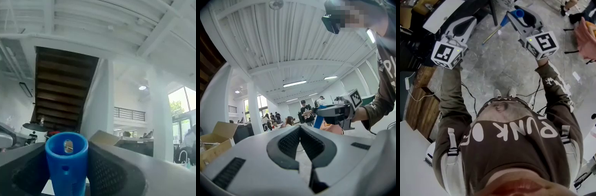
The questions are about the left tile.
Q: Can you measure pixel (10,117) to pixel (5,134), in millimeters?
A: 1298 mm
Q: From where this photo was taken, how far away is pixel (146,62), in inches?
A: 76 in
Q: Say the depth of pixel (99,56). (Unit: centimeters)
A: 182 cm
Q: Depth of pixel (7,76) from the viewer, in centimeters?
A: 236 cm
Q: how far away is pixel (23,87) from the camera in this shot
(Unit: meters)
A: 2.83 m
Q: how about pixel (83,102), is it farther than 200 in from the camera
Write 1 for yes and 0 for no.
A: 0
